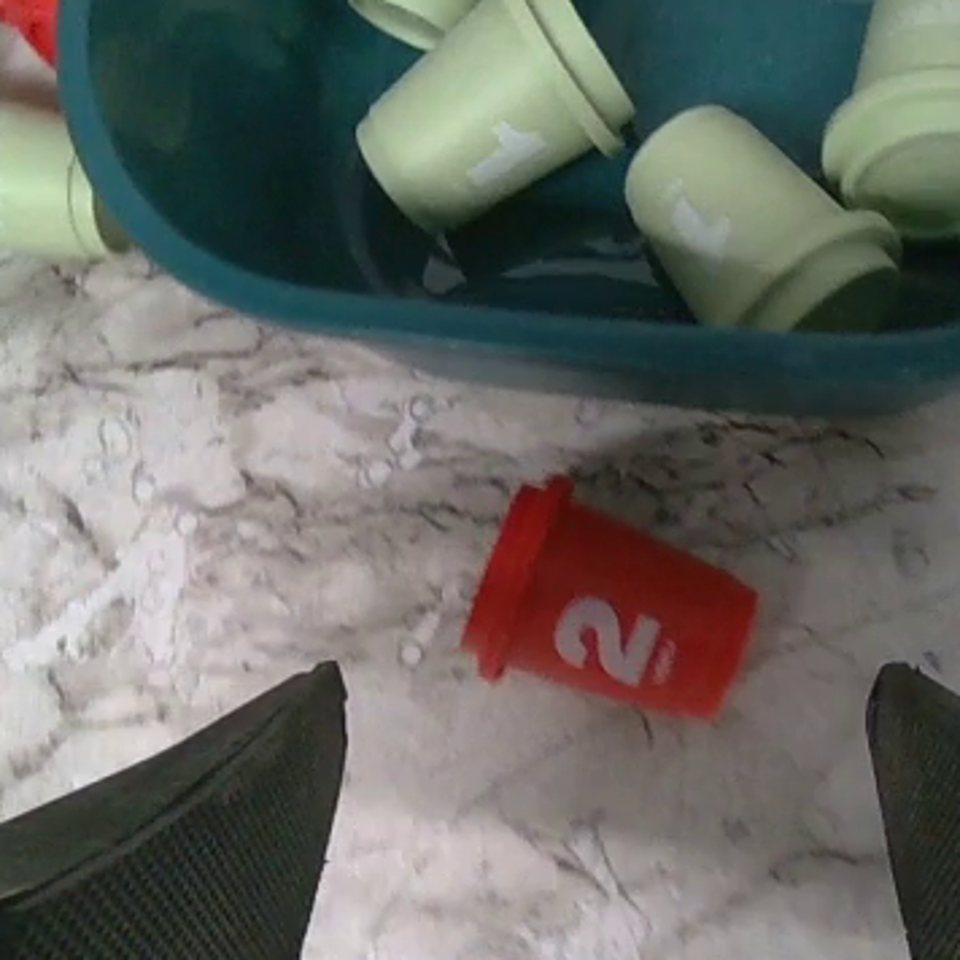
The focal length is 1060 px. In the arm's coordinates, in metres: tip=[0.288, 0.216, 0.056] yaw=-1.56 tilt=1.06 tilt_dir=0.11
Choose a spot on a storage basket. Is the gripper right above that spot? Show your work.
Storage basket: at (672, 351)
Going straight down, the gripper lands at: (613, 708)
Error right in the image ~ 0.016 m
Error up in the image ~ 0.041 m
Image right, in the arm's axes = (cos(yaw), sin(yaw)) = (cos(-1.56), sin(-1.56)) = (0.011, -1.000)
Image up, in the arm's axes = (-sin(yaw), cos(yaw)) = (1.000, 0.011)
Move = error right * image right + error up * image up = 0.016 * (0.011, -1.000) + 0.041 * (1.000, 0.011) = (0.041, -0.016) m
Goal = tip + move = (0.288, 0.216) + (0.041, -0.016) = (0.329, 0.200) m
Distance to move = sqrt(0.041**2 + (-0.016)**2) = 0.044 m
Lined up (within 0.02 m)? 0.044 >= 0.02, so no
